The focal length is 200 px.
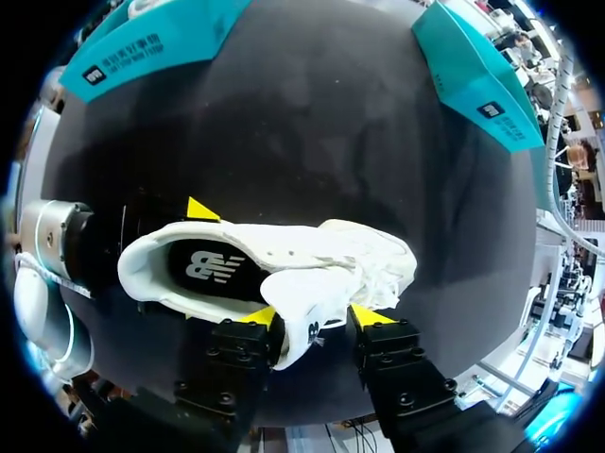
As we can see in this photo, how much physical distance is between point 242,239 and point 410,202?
23.3 centimetres

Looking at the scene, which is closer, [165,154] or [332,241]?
[332,241]

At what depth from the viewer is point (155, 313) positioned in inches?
7.66

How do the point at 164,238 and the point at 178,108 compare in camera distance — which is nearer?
the point at 164,238

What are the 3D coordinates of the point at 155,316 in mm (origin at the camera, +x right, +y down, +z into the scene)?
(-229, 121, 195)

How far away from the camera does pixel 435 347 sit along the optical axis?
29.4cm

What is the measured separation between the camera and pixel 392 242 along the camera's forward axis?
0.638 feet

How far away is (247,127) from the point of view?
0.212m

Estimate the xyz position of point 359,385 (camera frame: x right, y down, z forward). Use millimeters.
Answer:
(76, 266, 263)

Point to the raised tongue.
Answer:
[303, 297]

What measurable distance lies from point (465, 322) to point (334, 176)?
1.356ft

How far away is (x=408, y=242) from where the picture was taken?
0.861ft

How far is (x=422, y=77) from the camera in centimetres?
26.2

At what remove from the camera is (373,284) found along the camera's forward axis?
163 mm

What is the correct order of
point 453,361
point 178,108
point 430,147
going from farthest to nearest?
point 453,361, point 430,147, point 178,108

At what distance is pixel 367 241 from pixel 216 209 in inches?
6.67

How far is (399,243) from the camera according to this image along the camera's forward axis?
19.9 centimetres

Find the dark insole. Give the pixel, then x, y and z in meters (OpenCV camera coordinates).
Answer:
(212, 268), at (-0.100, 0.035, 0.171)

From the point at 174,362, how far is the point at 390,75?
0.596m
